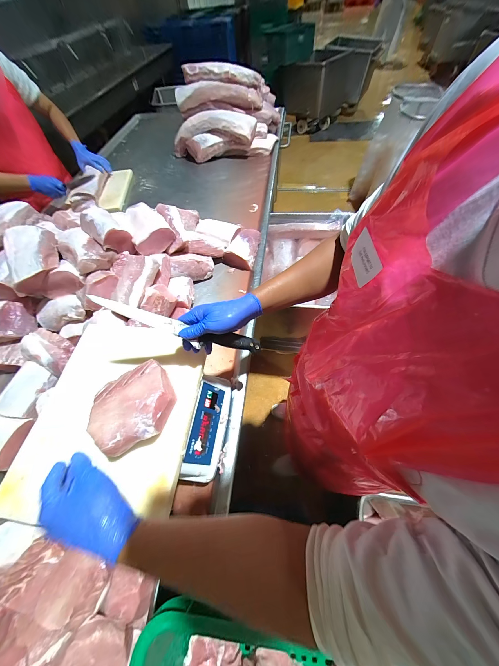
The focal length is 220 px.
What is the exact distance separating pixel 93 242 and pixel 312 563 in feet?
2.715

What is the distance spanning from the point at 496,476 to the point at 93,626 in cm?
78.6

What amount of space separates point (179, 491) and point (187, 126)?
1598 mm

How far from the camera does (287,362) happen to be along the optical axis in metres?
1.561

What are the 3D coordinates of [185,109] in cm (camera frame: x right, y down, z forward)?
(-33.8, -117.8, 118.7)

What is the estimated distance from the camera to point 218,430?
535 mm

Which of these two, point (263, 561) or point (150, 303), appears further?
point (150, 303)

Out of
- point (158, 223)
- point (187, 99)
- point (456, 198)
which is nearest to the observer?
point (456, 198)

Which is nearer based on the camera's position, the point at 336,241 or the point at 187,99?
the point at 336,241

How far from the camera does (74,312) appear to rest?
2.158 ft

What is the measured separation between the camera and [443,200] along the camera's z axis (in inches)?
6.64

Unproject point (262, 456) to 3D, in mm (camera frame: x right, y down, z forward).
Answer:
(94, 941, 1683)

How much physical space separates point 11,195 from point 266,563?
162.8 centimetres

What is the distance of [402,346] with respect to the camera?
0.530 feet

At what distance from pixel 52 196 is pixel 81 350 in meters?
0.983

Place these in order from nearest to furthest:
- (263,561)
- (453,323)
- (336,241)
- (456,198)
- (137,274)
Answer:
(453,323), (456,198), (263,561), (336,241), (137,274)

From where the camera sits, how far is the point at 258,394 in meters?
1.446

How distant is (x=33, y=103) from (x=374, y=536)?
182.1cm

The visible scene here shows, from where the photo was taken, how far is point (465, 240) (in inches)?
5.81

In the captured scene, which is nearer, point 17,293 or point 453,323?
point 453,323

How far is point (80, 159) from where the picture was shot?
114.4cm

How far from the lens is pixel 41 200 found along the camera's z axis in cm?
108.8

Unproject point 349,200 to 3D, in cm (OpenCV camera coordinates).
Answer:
(100.5, -132.5, 225.5)
